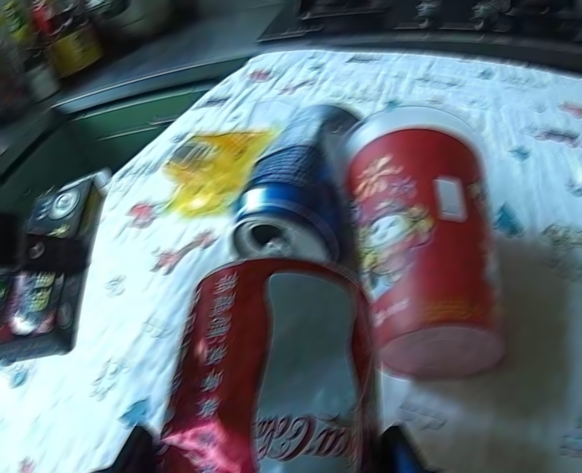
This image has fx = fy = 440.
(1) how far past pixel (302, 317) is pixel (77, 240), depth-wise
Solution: Approximately 8.0 cm
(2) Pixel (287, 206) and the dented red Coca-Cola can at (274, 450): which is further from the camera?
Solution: Pixel (287, 206)
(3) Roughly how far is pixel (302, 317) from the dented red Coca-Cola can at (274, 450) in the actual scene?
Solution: Approximately 3.5 cm
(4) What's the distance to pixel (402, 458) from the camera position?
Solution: Approximately 9.0 cm
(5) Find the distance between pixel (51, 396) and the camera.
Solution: Approximately 22.6 cm
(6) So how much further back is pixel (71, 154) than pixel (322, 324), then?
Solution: Approximately 76.9 cm
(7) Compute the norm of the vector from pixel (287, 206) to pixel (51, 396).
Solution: Approximately 18.0 cm
